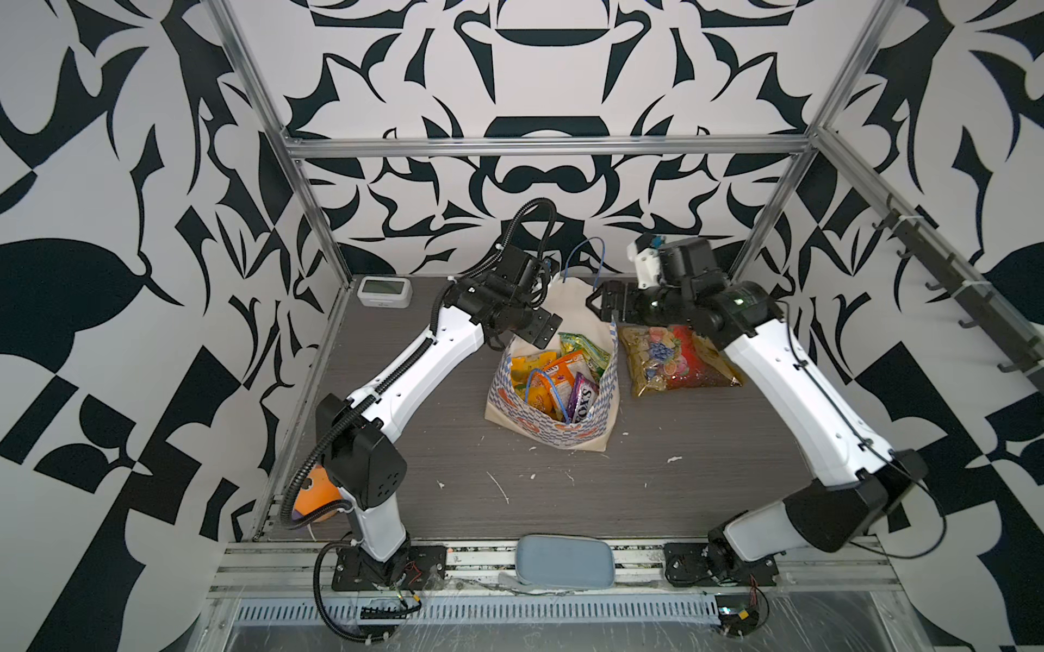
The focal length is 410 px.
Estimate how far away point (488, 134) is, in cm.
94.9
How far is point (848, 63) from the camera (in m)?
0.820
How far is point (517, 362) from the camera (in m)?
0.996
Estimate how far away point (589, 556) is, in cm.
74.4
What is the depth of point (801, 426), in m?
0.453
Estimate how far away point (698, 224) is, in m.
1.147
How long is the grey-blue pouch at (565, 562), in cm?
18.3
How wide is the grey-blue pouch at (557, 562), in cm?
9.4
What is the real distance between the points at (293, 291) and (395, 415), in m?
0.723
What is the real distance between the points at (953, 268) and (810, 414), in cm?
41.8
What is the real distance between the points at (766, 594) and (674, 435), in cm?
31.7
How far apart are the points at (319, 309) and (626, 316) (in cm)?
89.4
